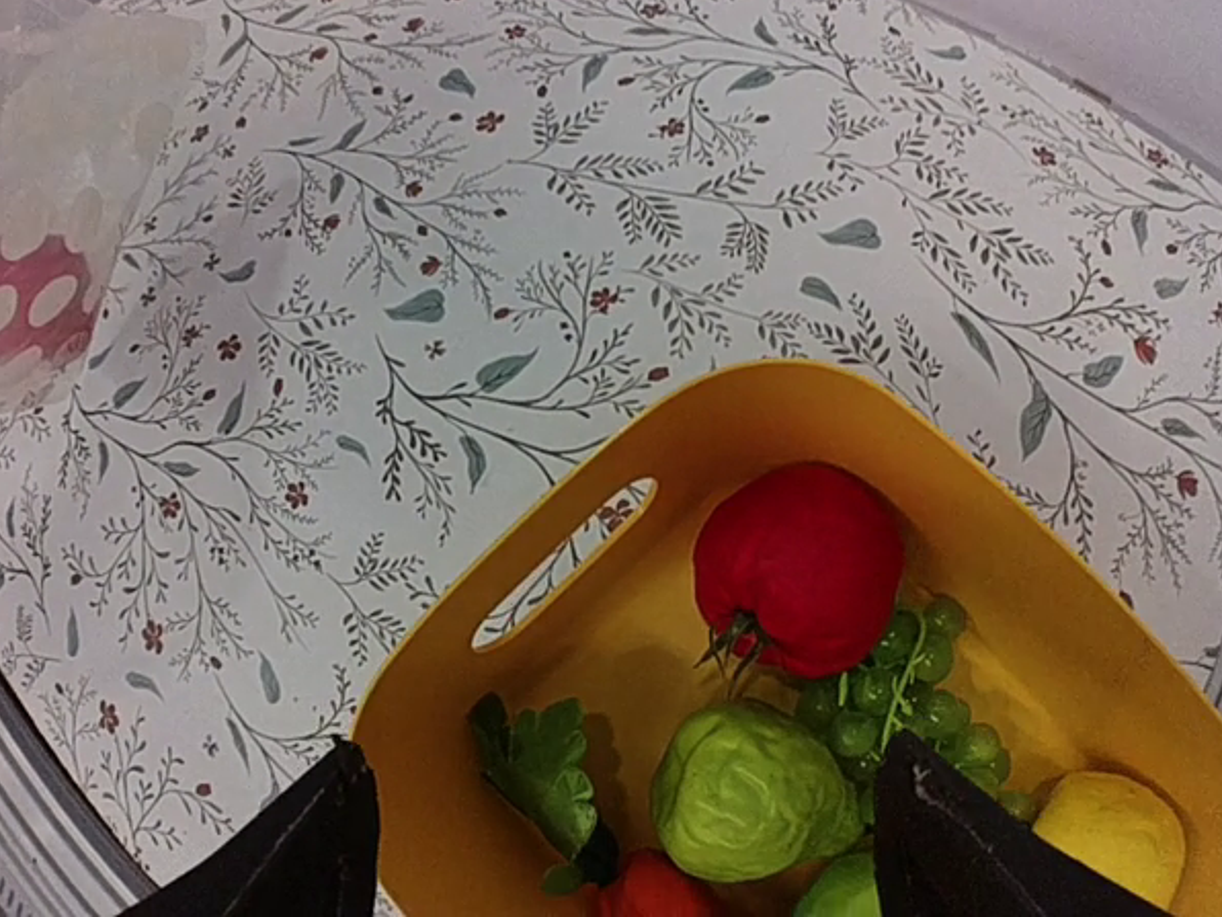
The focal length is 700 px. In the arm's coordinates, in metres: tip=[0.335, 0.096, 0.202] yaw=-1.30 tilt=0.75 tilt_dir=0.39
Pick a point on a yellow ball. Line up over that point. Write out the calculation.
Yellow ball: at (1106, 819)
Going straight down, the gripper lands at: (672, 685)
Offset right in the image ≈ 0.161 m
Offset up in the image ≈ -0.063 m
Image right, in the arm's axes = (cos(yaw), sin(yaw)) = (cos(-1.30), sin(-1.30)) = (0.267, -0.964)
Image up, in the arm's axes = (-sin(yaw), cos(yaw)) = (0.964, 0.267)
Move = offset right · image right + offset up · image up = 0.161 · (0.267, -0.964) + (-0.063) · (0.964, 0.267) = (-0.018, -0.172) m
Target = tip + move = (0.335, 0.096) + (-0.018, -0.172) = (0.317, -0.076) m
Length of the move = √((-0.018)² + (-0.172)²) = 0.173 m
Lined up already (within 0.02 m)? 0.173 ≥ 0.02, so no
